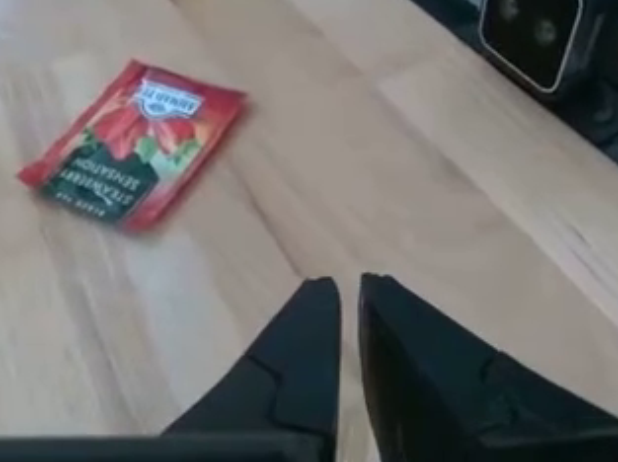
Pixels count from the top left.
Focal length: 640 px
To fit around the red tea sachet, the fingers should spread 73mm.
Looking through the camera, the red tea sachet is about 251mm away.
